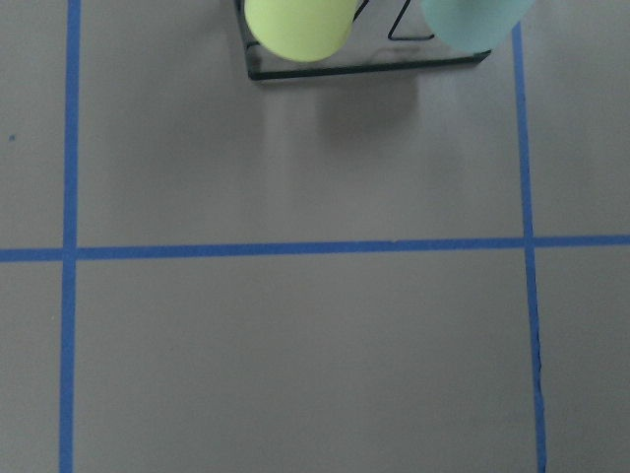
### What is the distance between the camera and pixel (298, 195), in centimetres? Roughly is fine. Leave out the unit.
40

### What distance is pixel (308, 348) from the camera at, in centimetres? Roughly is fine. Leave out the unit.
39

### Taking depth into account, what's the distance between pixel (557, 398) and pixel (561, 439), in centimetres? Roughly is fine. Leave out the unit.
4

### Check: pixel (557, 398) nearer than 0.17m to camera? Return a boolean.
false

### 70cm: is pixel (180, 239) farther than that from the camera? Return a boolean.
false

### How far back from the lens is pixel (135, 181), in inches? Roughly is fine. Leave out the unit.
15

